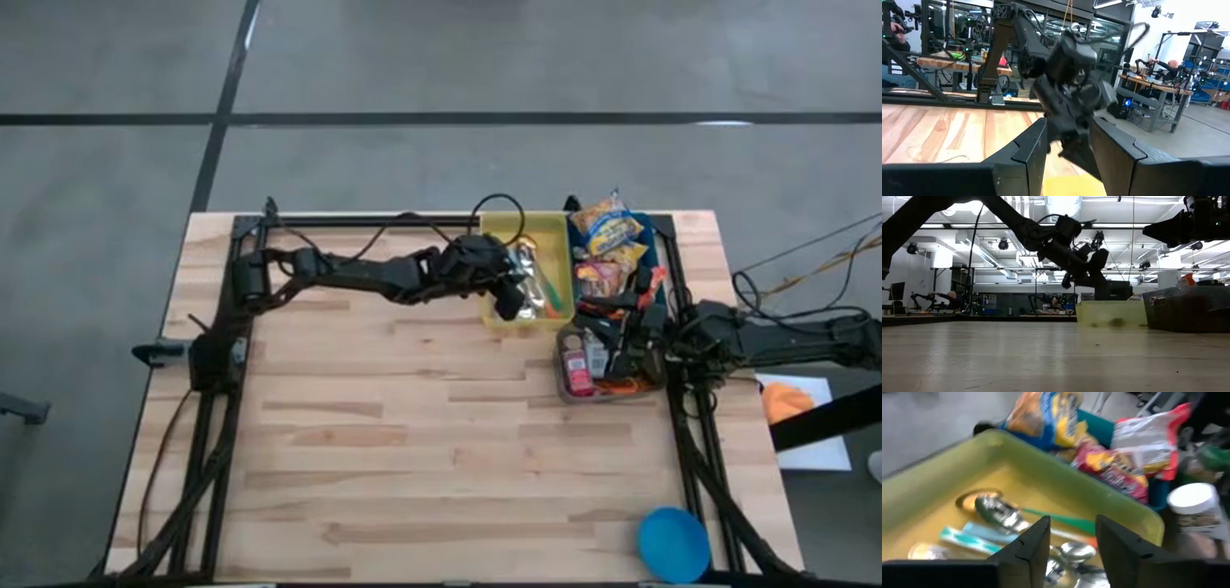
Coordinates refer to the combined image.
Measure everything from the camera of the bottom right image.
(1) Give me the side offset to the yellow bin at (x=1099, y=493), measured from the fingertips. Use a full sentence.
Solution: For the fingers to line up with the yellow bin at (x=1099, y=493), the hand should shift 0.042 m to the right.
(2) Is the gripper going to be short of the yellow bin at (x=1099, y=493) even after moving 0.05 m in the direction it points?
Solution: yes
